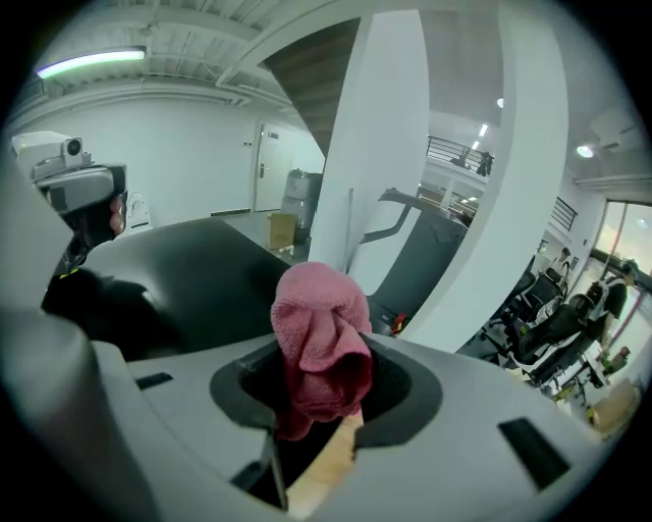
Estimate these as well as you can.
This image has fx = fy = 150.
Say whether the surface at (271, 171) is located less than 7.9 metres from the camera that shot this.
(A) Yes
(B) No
A
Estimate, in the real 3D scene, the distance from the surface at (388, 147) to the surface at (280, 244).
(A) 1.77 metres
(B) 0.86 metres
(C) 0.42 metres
A
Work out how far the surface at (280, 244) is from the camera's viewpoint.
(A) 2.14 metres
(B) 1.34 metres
A
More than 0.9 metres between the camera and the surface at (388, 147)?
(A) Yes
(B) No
A
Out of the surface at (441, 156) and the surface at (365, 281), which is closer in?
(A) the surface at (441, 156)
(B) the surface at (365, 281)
B
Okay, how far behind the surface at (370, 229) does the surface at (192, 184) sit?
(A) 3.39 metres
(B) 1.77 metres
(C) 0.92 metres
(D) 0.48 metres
C
